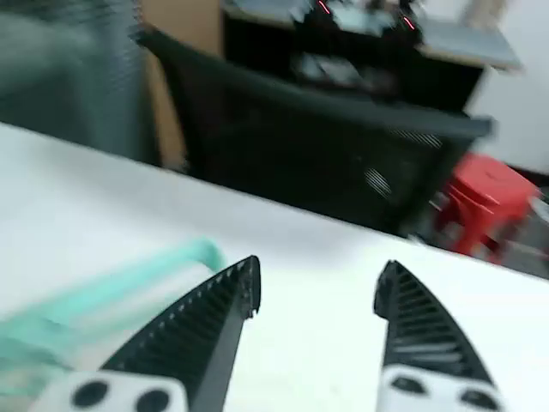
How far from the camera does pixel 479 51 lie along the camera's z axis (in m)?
1.382

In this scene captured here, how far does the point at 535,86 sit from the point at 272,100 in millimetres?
1850

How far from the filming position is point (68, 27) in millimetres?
865

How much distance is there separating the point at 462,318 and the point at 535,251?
1.580 metres

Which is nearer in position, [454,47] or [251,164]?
[251,164]

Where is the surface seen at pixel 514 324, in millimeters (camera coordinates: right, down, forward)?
(271, 138, 456)

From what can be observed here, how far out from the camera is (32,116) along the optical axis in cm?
85.5

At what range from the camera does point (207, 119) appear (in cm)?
57.2

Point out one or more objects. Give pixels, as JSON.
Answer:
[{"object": "pouch", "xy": [111, 284]}]

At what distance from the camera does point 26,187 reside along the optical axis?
511mm

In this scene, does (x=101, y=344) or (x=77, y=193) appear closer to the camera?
(x=101, y=344)

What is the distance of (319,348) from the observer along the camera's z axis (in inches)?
15.45

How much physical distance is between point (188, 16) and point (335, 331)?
1125 millimetres

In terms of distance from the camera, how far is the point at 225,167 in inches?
25.59

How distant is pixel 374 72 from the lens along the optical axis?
1.164 m

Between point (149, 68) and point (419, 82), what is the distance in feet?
3.379

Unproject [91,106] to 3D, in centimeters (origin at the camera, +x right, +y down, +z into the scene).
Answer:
(-49.7, -26.0, 100.7)

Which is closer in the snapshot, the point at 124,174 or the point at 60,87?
the point at 124,174
